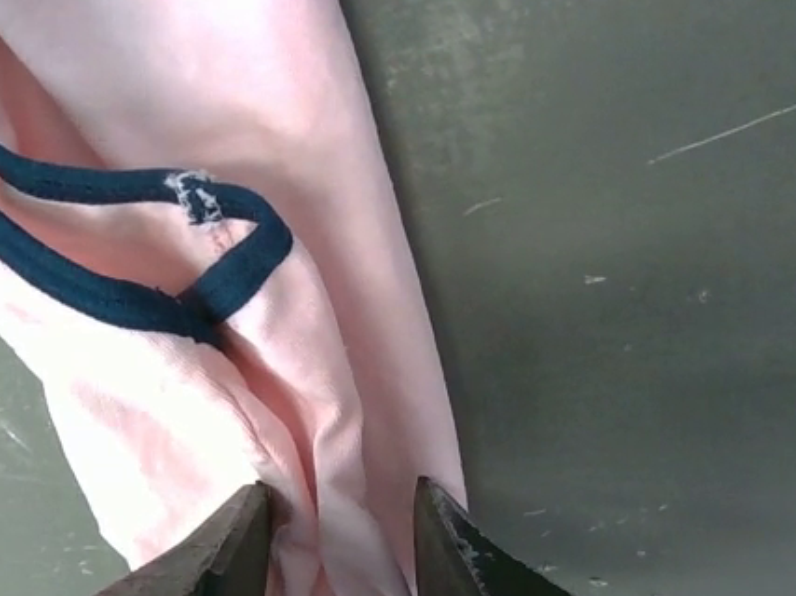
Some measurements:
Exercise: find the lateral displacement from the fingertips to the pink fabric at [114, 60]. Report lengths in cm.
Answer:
4.1 left
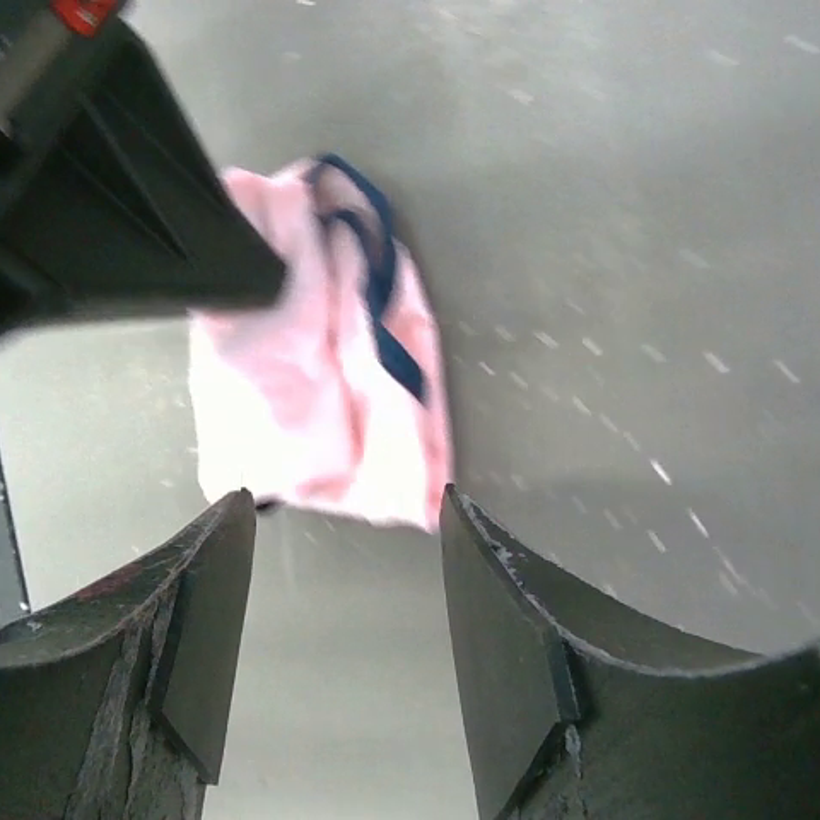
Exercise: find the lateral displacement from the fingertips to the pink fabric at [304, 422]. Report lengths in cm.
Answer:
1.3 left
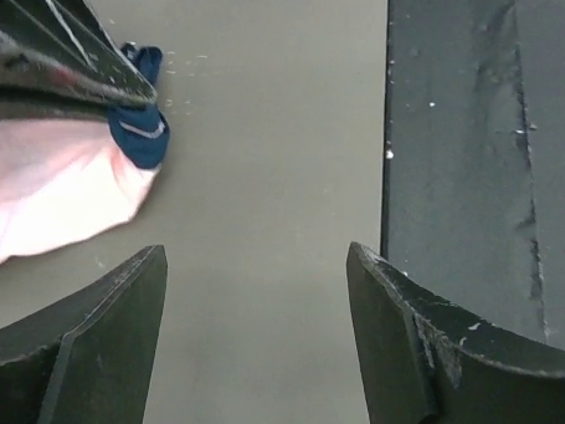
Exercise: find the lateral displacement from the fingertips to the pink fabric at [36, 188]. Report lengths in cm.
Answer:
10.3 left
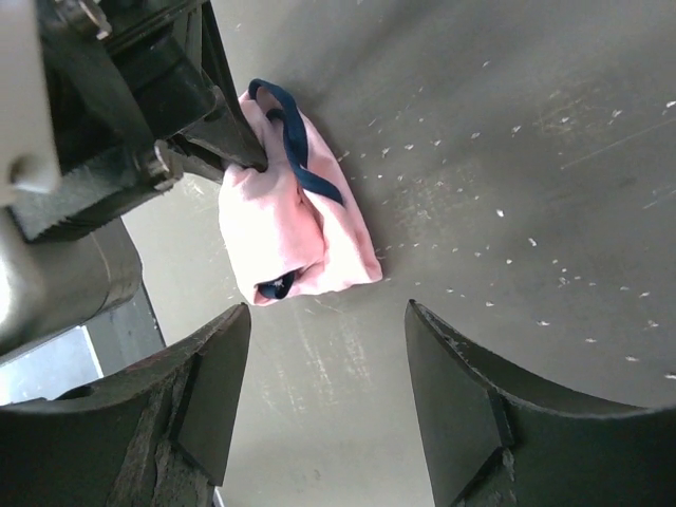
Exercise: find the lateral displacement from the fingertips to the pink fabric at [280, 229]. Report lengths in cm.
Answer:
2.1 left
